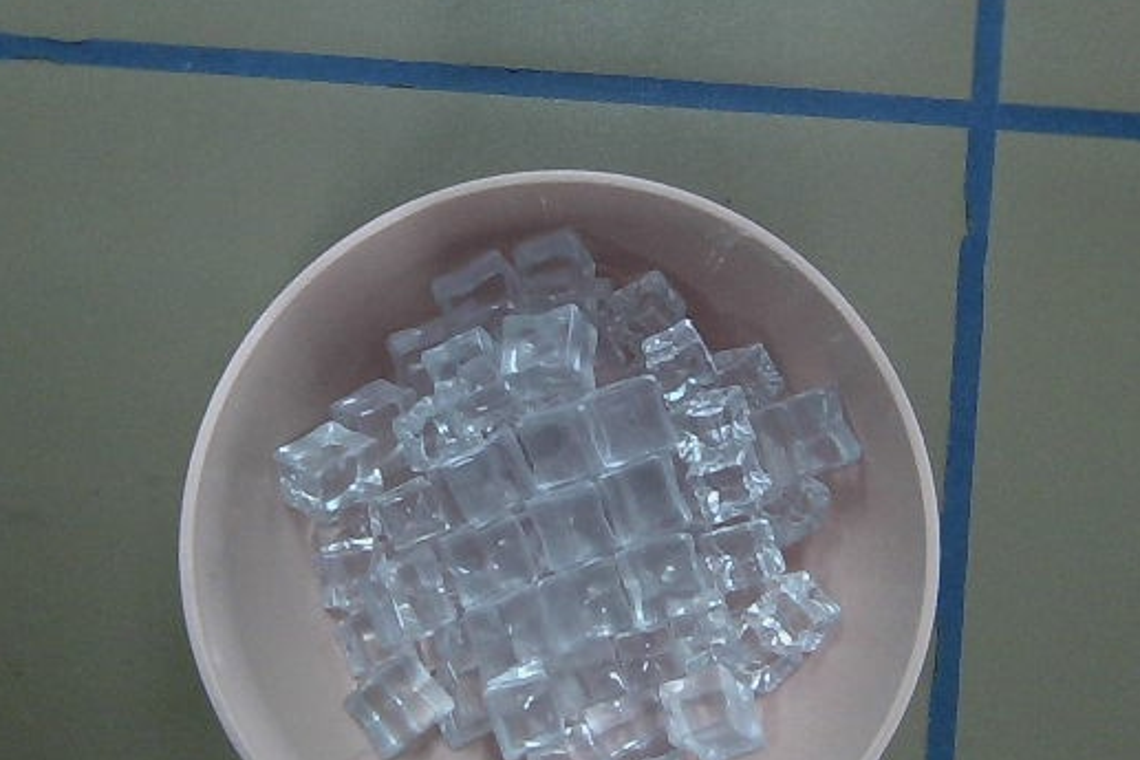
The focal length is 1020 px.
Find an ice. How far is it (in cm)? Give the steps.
Pixel: (398, 703)
Edge pixels: (363, 733), (429, 674)
Apparent size = √((429 - 363)² + (733 - 674)²) = 89 px
True size ≈ 2.7 cm
Depth = focal length · true size / apparent size = 1020 · 2.7 / 89 = 30.9 cm
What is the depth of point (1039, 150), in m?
0.368
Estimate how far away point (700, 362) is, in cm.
31.3
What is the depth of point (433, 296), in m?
0.322
